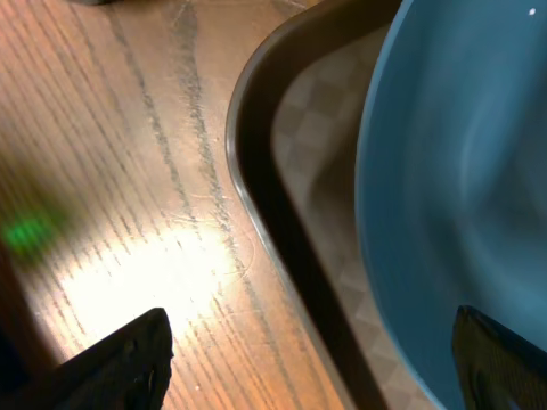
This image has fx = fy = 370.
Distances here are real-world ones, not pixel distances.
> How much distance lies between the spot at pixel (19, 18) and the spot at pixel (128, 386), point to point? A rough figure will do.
6 inches
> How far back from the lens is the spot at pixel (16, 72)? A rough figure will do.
Around 6 inches.
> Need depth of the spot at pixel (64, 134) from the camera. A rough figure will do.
Around 7 inches.
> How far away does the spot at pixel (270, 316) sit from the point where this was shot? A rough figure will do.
That's 7 inches.
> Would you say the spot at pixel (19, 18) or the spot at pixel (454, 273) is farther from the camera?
The spot at pixel (19, 18) is further.
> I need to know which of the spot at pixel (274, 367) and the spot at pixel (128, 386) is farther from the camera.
The spot at pixel (274, 367), it's more distant.
